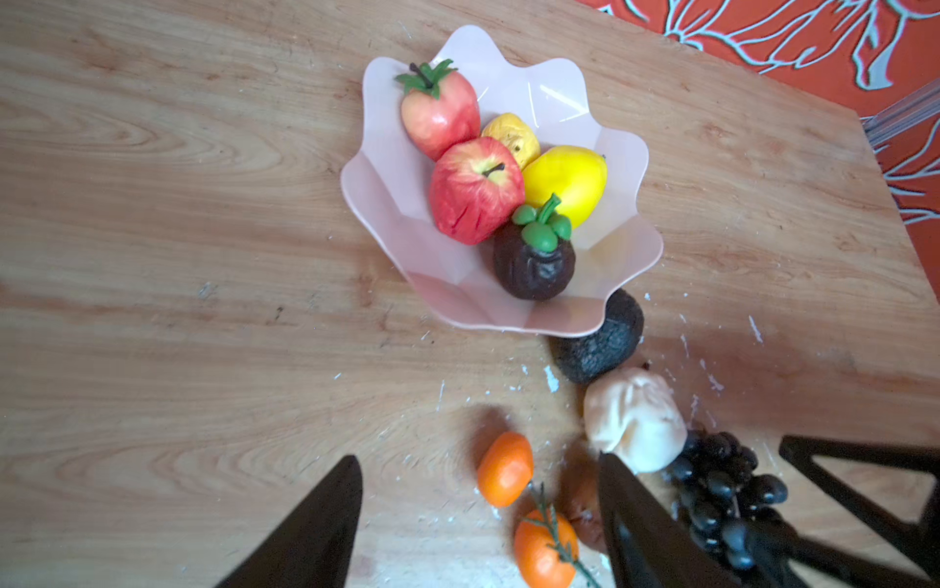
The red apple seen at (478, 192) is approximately 0.074m in width.
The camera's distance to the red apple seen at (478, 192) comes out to 0.227m.
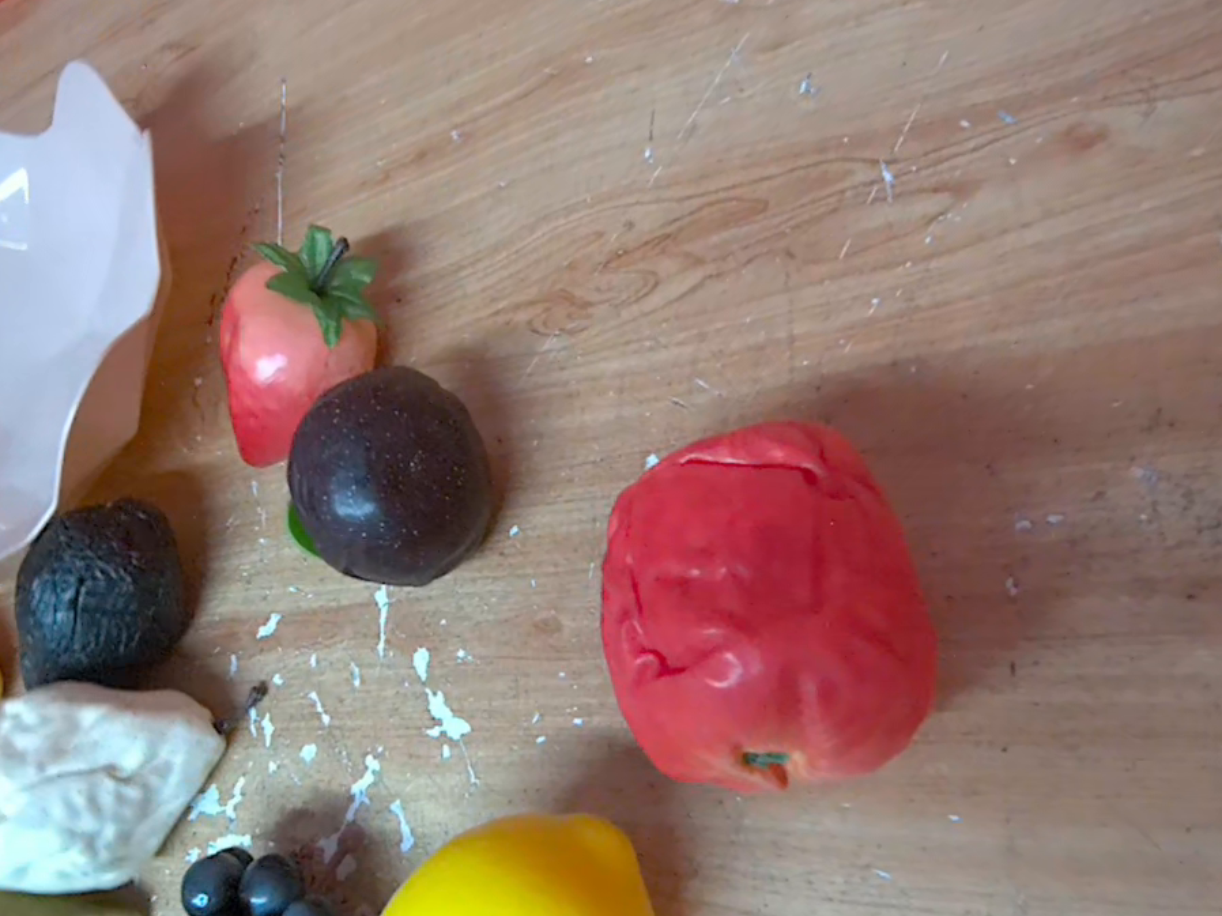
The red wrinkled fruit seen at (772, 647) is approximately 0.064m in width.
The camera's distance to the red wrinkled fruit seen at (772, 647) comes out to 0.168m.
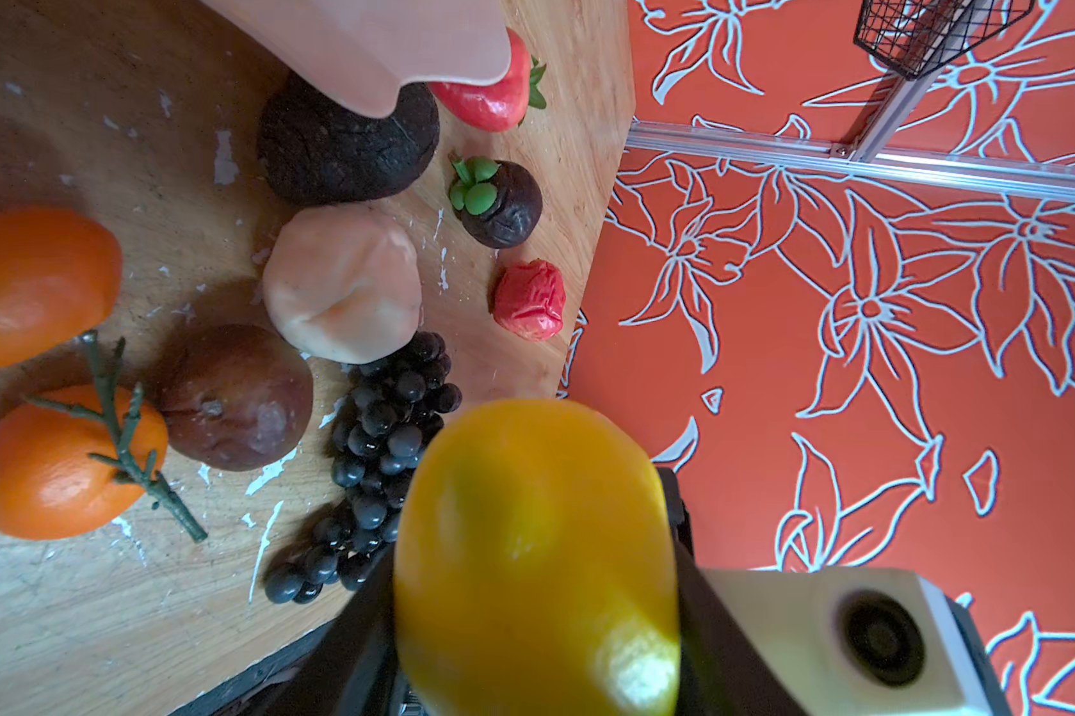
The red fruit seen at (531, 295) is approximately 0.068m in width.
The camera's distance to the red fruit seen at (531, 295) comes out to 0.394m.
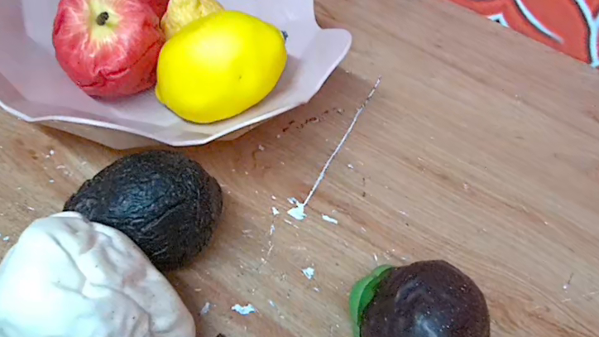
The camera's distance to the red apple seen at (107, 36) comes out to 0.352m.
